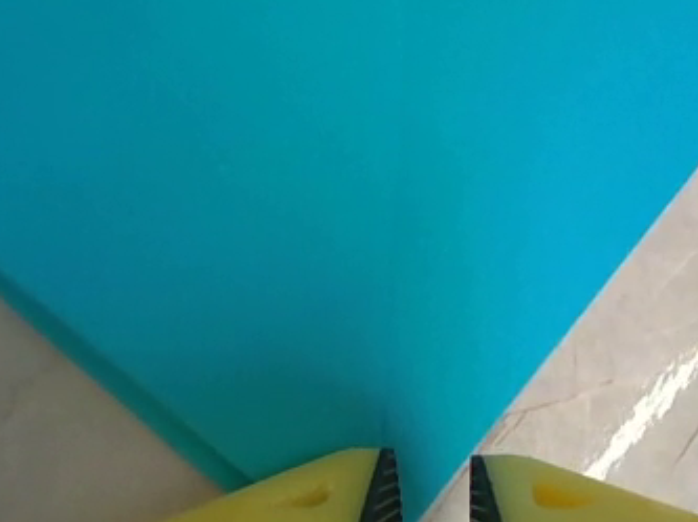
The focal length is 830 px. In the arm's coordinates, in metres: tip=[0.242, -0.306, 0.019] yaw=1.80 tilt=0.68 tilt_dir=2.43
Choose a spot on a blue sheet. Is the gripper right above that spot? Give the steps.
Blue sheet: at (302, 128)
Going straight down, the gripper lands at: (411, 483)
Gap right in the picture ≈ -0.013 m
Gap up in the picture ≈ 0.041 m
Picture right, in the arm's axes = (cos(yaw), sin(yaw)) = (cos(1.80), sin(1.80)) = (-0.227, 0.974)
Picture up, in the arm's axes = (-sin(yaw), cos(yaw)) = (-0.974, -0.227)
Move = gap right × picture right + gap up × picture up = -0.013 × (-0.227, 0.974) + 0.041 × (-0.974, -0.227) = (-0.037, -0.022) m
Target = tip + move = (0.242, -0.306) + (-0.037, -0.022) = (0.205, -0.328) m
Distance to move = √((-0.037)² + (-0.022)²) = 0.043 m
Lined up (within 0.02 m)? 0.043 ≥ 0.02, so no
